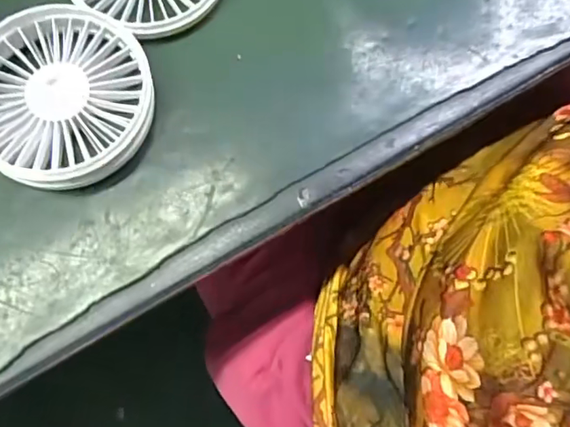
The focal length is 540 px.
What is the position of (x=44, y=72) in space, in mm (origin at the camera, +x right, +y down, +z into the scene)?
(-117, -69, 248)

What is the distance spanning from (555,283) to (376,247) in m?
0.157

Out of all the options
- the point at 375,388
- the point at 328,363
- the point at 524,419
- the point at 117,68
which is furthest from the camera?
the point at 328,363

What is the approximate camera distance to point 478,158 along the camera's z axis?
0.331 m

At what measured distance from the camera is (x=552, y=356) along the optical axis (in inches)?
7.22

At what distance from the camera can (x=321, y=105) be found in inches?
16.79

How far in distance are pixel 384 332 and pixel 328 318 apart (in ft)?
0.258

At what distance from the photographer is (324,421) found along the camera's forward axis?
14.16 inches

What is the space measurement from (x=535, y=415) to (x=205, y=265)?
14.4cm

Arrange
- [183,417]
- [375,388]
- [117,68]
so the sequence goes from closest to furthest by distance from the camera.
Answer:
[117,68] → [375,388] → [183,417]

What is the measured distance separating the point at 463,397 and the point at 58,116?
20.7 centimetres

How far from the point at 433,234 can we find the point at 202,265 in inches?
5.20

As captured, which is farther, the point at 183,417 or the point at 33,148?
the point at 183,417

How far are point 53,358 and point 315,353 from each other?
18.5 cm

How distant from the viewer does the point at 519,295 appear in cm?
19.8

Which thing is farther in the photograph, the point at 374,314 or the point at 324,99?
the point at 324,99

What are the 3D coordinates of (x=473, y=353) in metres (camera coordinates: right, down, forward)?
(0.067, 0.049, 0.202)

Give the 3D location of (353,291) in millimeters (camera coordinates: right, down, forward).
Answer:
(42, 48, 347)

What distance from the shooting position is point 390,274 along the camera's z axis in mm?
316

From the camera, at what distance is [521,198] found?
8.80 inches

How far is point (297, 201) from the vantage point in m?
0.267

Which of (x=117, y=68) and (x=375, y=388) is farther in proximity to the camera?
(x=375, y=388)

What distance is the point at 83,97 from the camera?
0.247 m
